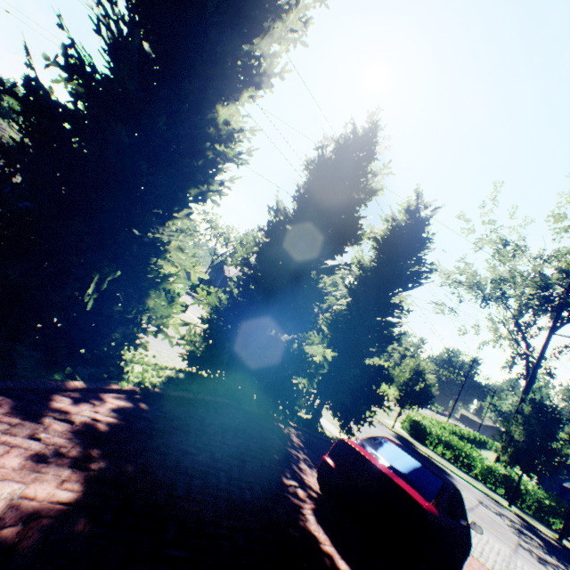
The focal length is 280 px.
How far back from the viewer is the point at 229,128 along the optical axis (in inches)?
229

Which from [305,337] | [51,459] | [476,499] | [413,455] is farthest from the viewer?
[476,499]

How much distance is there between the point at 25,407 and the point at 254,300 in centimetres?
598

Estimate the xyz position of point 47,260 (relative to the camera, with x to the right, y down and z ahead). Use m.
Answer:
(-3.70, -0.38, 4.45)

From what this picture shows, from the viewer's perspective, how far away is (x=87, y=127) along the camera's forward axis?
4.98m

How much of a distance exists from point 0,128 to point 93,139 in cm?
2468

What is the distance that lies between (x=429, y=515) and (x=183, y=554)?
3.41 meters

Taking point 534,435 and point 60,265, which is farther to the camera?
point 534,435

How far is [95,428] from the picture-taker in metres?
3.45

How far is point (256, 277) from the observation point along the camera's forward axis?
8.55 m

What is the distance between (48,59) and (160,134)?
2318mm

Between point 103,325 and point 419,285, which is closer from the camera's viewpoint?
point 103,325

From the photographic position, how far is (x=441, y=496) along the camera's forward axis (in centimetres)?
452

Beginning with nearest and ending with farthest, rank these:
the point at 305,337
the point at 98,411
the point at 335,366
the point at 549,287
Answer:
the point at 98,411 < the point at 305,337 < the point at 335,366 < the point at 549,287

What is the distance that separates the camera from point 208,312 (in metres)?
9.30

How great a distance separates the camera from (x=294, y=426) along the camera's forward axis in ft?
31.8

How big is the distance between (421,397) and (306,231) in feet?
68.1

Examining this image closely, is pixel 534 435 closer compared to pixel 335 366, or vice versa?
pixel 335 366

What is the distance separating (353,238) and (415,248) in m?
5.59

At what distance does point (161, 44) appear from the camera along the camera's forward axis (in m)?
5.23

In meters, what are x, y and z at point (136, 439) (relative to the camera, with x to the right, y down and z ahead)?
(-1.93, 2.01, 3.71)

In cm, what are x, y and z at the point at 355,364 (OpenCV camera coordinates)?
(310, 349, 1246)

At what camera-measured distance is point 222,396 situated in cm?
748
